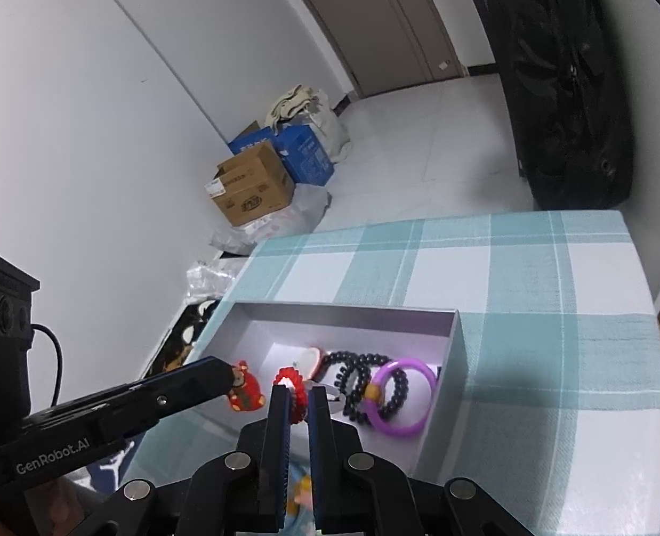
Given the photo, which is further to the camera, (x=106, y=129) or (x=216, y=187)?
(x=216, y=187)

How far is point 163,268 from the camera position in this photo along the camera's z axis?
106.8cm

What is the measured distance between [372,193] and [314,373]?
1092 mm

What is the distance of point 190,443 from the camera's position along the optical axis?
0.25 m

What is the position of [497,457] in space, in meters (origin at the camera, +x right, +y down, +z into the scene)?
(0.101, 0.105, 0.149)

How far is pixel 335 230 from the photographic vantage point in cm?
39.3

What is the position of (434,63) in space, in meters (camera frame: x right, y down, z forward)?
(0.768, -1.472, 1.935)

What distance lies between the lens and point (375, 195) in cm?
123.3

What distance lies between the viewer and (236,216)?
1222mm

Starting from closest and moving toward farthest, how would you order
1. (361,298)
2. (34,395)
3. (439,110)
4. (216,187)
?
(361,298) < (34,395) < (216,187) < (439,110)

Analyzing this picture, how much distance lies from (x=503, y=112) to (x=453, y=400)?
1.65 meters

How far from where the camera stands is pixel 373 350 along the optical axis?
23.0cm

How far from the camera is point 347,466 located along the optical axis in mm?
71

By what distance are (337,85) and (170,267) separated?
1.92m

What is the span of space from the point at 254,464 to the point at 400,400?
15.2 cm

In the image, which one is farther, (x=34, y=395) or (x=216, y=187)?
(x=216, y=187)

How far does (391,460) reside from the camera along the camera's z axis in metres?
0.17
